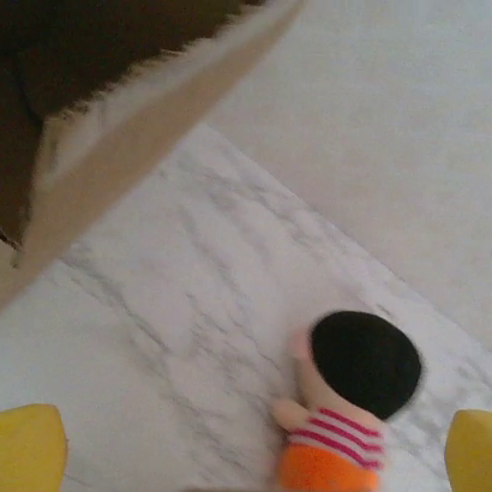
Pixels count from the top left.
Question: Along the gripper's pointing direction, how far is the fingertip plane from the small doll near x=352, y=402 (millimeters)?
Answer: 216mm

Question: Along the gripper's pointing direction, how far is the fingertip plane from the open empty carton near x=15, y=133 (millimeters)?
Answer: 281mm

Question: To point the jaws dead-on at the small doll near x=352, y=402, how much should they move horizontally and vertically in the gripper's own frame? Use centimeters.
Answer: right by 7.6cm; down by 19.6cm

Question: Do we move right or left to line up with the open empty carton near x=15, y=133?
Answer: left

